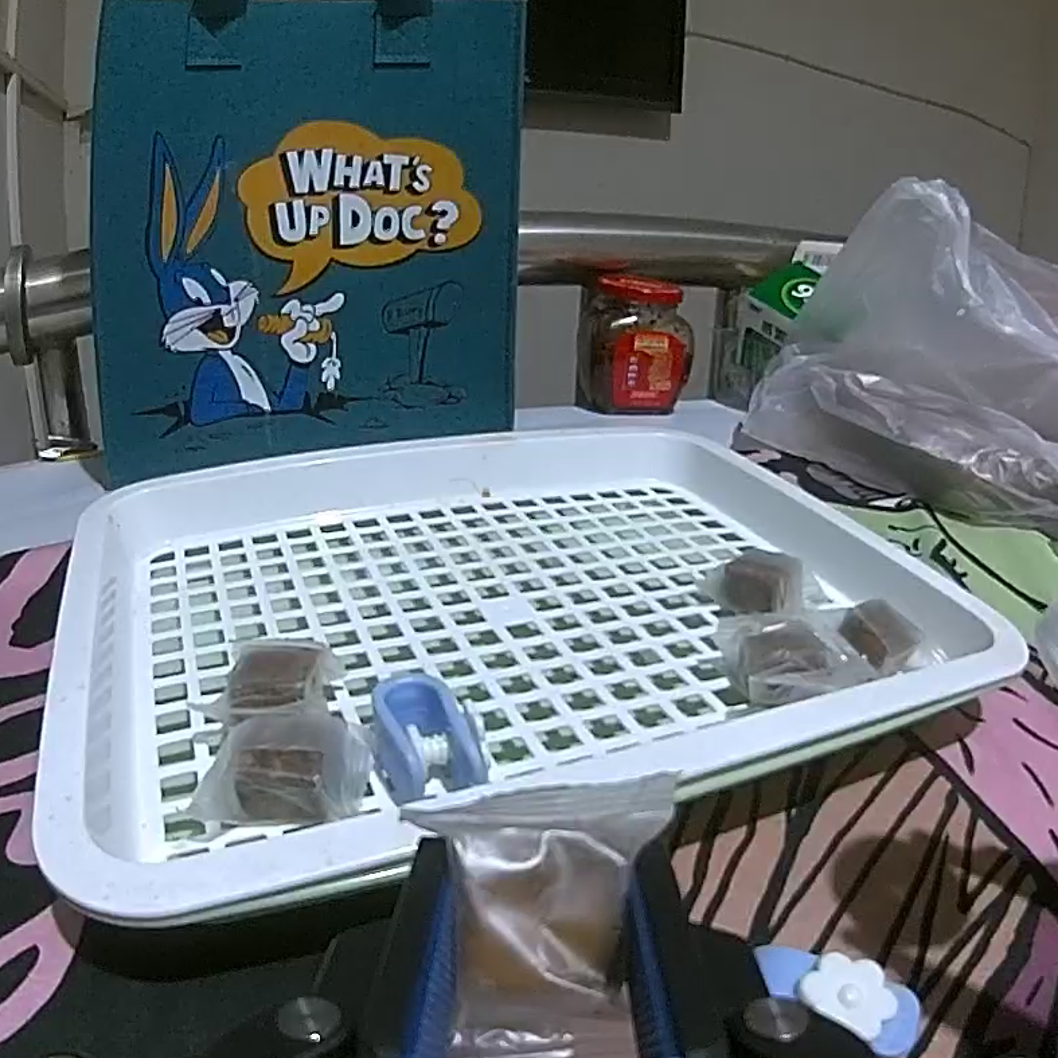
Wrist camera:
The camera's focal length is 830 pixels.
Suppose a robot must pull the teal felt tote bag at column 301, row 172, not push it, so it ends up further off-centre in the image. Which side of the teal felt tote bag at column 301, row 172 should the gripper hold, left or right? left
If this photo were rotated 90 degrees clockwise, would the teal felt tote bag at column 301, row 172 end up nearer the top or bottom? top
